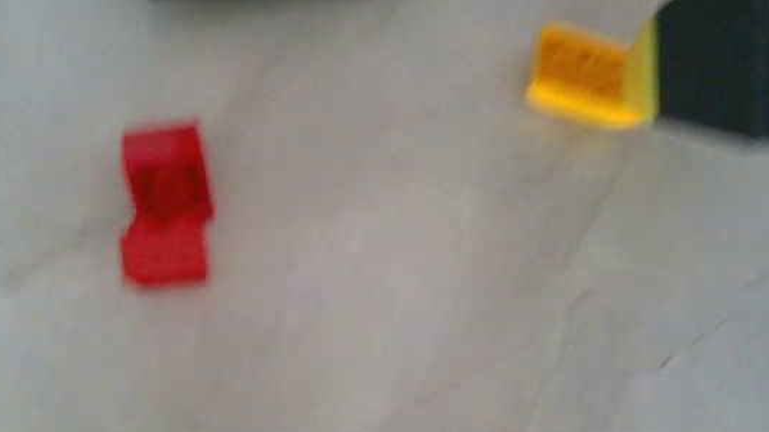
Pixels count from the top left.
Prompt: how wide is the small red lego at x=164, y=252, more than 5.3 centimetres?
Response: nope

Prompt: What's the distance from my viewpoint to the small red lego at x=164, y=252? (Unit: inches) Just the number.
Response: 8.5

